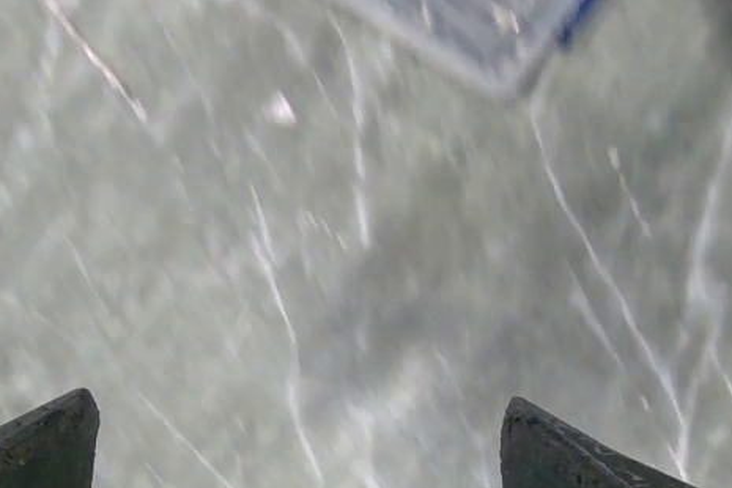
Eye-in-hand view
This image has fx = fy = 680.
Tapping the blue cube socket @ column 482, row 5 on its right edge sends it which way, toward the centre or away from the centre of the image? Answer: toward the centre
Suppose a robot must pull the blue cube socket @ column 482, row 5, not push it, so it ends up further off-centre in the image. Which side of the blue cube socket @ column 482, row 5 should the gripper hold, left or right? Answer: right
